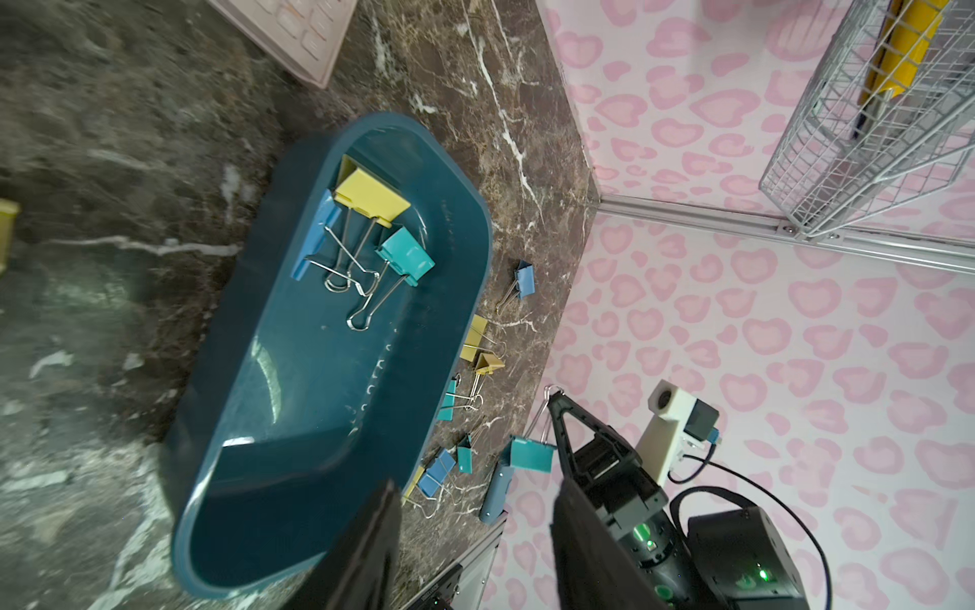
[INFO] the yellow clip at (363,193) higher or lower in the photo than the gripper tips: higher
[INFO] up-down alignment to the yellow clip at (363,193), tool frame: 4.7 centimetres up
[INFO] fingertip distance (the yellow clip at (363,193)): 19.2 centimetres
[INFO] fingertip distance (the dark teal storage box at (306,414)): 20.0 centimetres
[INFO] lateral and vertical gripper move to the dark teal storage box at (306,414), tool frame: 12.4 centimetres to the left / 9.2 centimetres down
